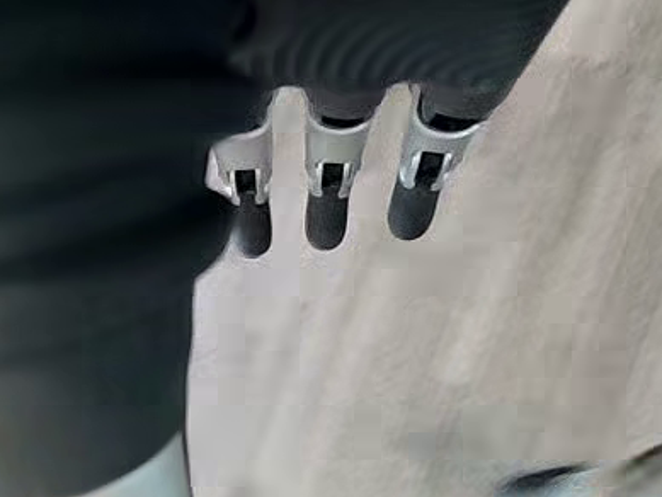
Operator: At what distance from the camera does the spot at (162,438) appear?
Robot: Its depth is about 5.5 centimeters.
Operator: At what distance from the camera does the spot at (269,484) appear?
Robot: Its depth is about 62.8 centimeters.
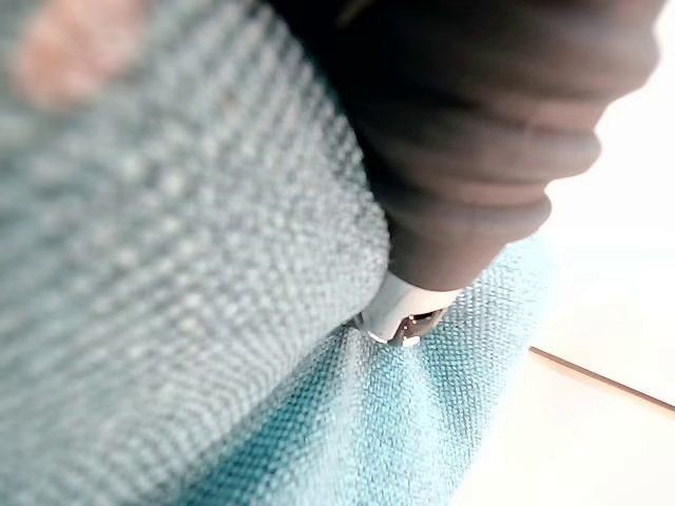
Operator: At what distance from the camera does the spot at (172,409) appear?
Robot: Its depth is about 7.3 centimeters.
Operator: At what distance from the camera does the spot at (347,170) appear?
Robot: Its depth is about 6.7 centimeters.
